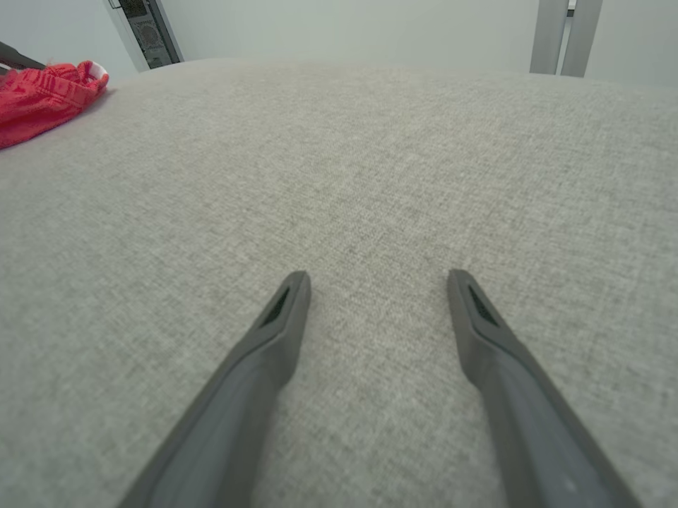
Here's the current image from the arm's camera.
Q1. Out of point (391, 201) and point (558, 42), which is closer in?
A1. point (391, 201)

Q2. Out of point (483, 233) and point (133, 94), which is closer in?
A2. point (483, 233)

Q3. Out of point (412, 185) and point (385, 413), which is closer in?
A3. point (385, 413)

Q4. What distance separates point (172, 306) from the camera, in inches? Round it.
A4. about 4 inches

Q5. Based on this photo, what's the distance between point (172, 306) and point (391, 201), in inches? Round it.
A5. about 3 inches

Q6. Based on this photo, what's the distance between point (558, 42) and point (385, 413), in inches? Round it.
A6. about 23 inches

